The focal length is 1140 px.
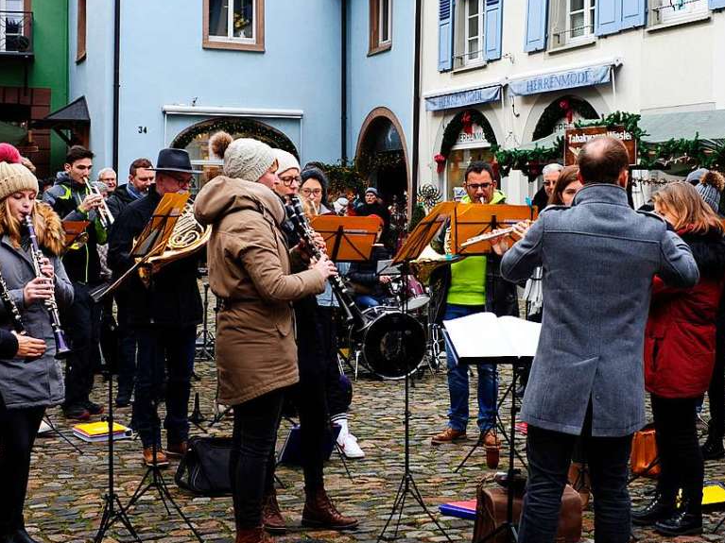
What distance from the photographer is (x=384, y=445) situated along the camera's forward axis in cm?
837

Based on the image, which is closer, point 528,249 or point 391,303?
point 528,249

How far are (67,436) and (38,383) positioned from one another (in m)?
3.67

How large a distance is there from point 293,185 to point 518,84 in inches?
564

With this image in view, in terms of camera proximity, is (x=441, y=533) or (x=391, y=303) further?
(x=391, y=303)

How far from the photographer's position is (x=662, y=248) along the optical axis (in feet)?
15.1

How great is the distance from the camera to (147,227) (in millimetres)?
6917

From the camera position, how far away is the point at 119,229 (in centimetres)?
766

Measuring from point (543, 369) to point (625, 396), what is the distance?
0.34 metres

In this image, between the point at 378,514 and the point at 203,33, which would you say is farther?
the point at 203,33

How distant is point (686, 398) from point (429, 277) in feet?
9.72

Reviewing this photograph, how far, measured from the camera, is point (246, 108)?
25643mm

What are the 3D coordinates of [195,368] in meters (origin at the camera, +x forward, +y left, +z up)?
(11.88, 1.75, -1.02)

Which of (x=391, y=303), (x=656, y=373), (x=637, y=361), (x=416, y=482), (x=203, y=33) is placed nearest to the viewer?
(x=637, y=361)

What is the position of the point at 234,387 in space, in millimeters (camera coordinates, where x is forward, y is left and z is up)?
(5124, 575, -524)

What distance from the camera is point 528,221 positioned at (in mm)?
6907

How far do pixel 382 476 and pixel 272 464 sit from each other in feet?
6.01

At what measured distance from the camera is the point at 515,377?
5505mm

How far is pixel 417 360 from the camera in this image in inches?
326

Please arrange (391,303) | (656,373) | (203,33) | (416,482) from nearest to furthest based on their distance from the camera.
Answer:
1. (656,373)
2. (416,482)
3. (391,303)
4. (203,33)

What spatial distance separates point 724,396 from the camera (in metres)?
8.04

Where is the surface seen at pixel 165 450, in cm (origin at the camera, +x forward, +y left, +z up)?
(774, 134, -122)

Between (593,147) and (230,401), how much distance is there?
1.94 meters
